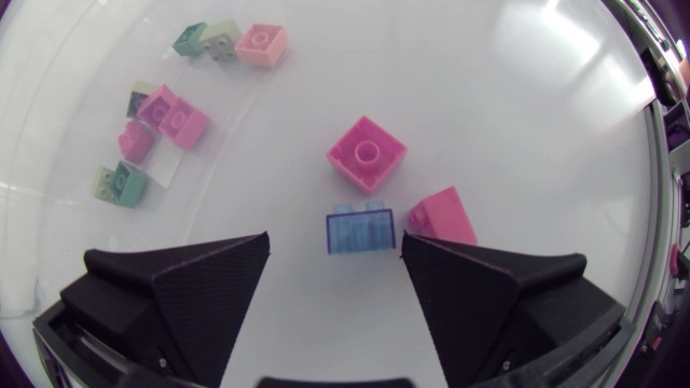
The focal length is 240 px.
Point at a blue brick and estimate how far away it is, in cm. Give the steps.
Pixel: (361, 231)
Edges: (327, 230), (394, 223)
Size in the image = sqrt((394 - 327)**2 + (230 - 223)**2) = 67 px
Actual size ~ 3.1 cm
Distance from the camera = focal length * actual size / size in the image = 240 * 3.1 / 67 = 11.1 cm
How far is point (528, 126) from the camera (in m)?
0.14
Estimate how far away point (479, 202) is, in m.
0.13
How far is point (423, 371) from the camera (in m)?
0.11
